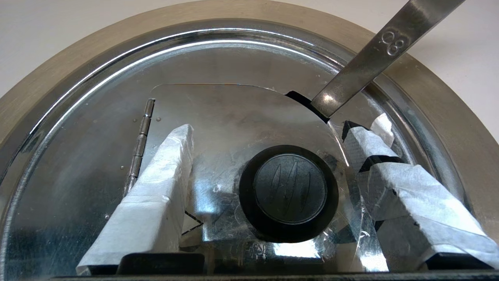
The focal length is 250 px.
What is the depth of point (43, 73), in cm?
14.8
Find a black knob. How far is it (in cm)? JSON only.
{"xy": [288, 192], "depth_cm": 11.1}
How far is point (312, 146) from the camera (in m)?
0.11
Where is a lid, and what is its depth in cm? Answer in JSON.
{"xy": [234, 109], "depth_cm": 11.5}
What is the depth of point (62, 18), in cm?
17.6
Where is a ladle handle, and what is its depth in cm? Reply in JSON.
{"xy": [370, 58], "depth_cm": 12.6}
